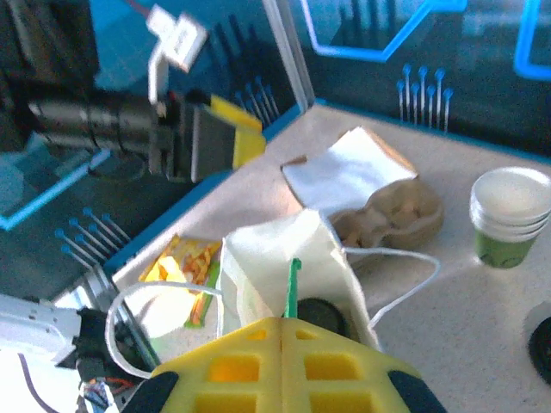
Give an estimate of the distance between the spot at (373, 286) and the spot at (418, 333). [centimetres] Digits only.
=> 9.9
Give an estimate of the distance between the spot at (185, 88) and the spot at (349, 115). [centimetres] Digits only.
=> 41.6
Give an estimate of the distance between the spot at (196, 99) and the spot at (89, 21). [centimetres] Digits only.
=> 10.9
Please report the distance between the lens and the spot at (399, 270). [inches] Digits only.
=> 21.8
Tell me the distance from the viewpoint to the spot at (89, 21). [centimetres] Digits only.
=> 26.2
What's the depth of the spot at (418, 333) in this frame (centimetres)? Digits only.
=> 47.9
